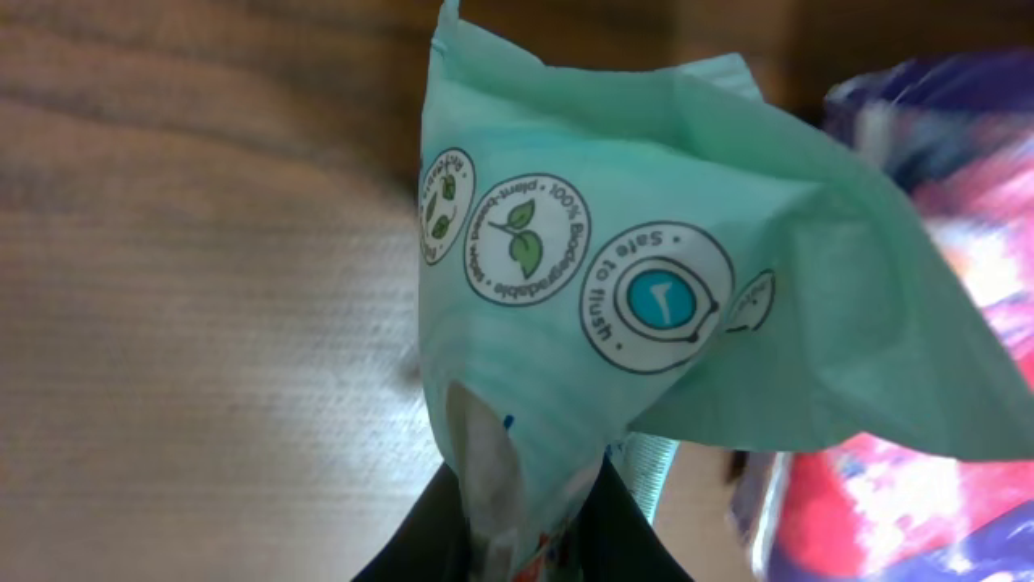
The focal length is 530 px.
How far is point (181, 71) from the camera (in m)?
0.10
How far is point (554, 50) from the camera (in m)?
0.10
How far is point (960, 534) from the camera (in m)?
0.10
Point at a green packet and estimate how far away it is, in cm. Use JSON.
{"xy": [690, 288], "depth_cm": 7.5}
